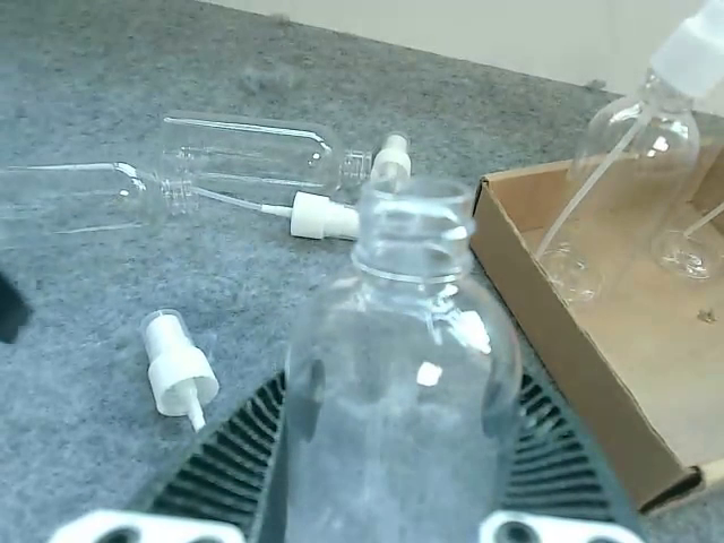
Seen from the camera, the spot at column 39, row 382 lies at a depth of 8 in.
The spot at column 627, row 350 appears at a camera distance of 9 in.
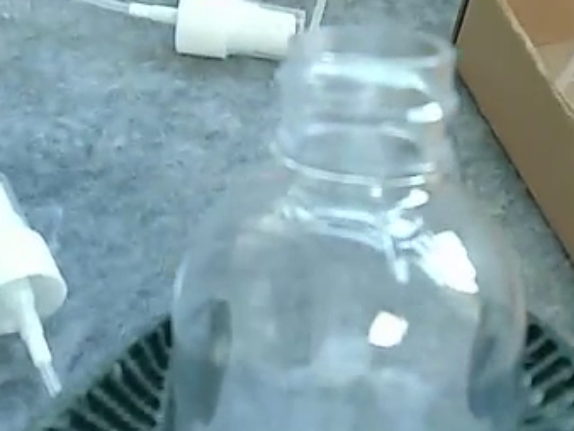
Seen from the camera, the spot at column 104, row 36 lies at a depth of 10 in.
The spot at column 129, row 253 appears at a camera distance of 9 in.
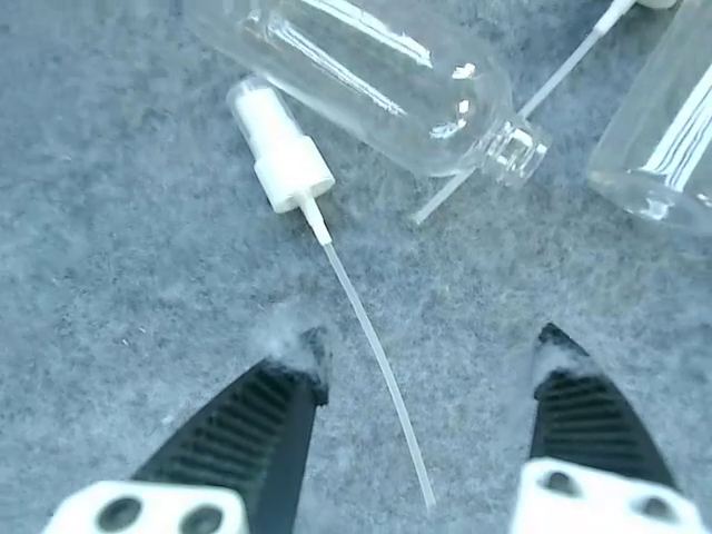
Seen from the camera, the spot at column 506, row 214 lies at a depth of 7 in.
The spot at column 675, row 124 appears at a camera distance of 6 in.
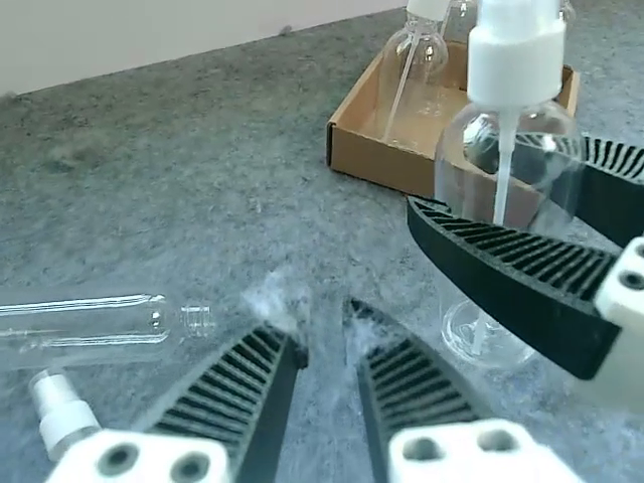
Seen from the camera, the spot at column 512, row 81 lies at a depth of 5 in.
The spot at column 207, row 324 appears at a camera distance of 10 in.
